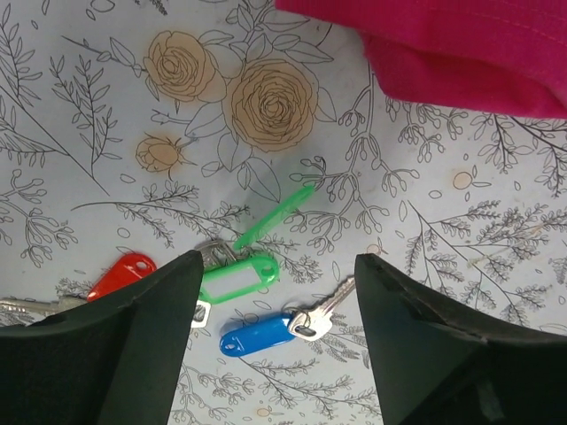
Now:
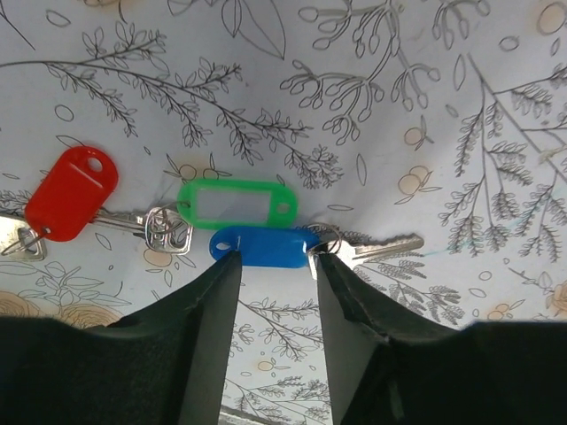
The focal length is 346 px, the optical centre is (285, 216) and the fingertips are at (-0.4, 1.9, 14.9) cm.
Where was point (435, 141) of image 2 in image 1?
[389, 252]
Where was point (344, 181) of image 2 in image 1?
[323, 278]
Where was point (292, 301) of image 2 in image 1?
[285, 361]
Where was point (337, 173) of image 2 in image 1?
[318, 273]
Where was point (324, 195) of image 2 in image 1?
[309, 287]
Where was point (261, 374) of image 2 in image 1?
[260, 419]
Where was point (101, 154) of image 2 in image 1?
[147, 258]
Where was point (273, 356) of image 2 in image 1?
[269, 404]
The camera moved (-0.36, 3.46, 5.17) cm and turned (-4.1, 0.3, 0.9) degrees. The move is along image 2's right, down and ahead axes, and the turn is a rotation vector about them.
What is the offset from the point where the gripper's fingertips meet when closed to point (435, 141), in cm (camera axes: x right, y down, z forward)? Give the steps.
In image 1: (389, 252)
Lens distortion: small
Corrected for the turn = (389, 252) rotated by (4.1, -0.3, -0.9) degrees = (387, 225)
Disparity in y = 225 − 141 = 84 px
Pixels from centre = 225 − 216 = 9 px
Depth = (focal length × move down − pixels from centre × move ahead) / disparity = (346 × 3.46 − 9 × 5.17) / 84 = (1197.16 − 46.53) / 84 = 1150.63 / 84 = 13.7 cm
Right of the camera = (x − centre x) × depth / focal length = (435 − 285) × 13.7 / 346 = 5.9 cm
Down from the camera = (y − centre y) × depth / focal length = (141 − 216) × 13.7 / 346 = -3.0 cm
Offset = (right, down, depth) − fingertips = (5.9, -3.0, 13.7) − (-0.4, 1.9, 14.9) = (6.3, -4.9, -1.2) cm
Between the fingers? no
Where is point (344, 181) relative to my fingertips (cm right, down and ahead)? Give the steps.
In image 1: (323, 278)
Lens distortion: small
Corrected for the turn = (323, 278) rotated by (4.1, -0.3, -0.9) degrees = (322, 252)
Disparity in y = 252 − 181 = 71 px
Pixels from centre = 252 − 216 = 36 px
Depth = (focal length × move down − pixels from centre × move ahead) / disparity = (346 × 3.46 − 36 × 5.17) / 71 = (1197.16 − 186.12) / 71 = 1011.04 / 71 = 14.2 cm
Right of the camera = (x − centre x) × depth / focal length = (344 − 285) × 14.2 / 346 = 2.4 cm
Down from the camera = (y − centre y) × depth / focal length = (181 − 216) × 14.2 / 346 = -1.4 cm
Offset = (right, down, depth) − fingertips = (2.4, -1.4, 14.2) − (-0.4, 1.9, 14.9) = (2.8, -3.3, -0.7) cm
Between the fingers? no
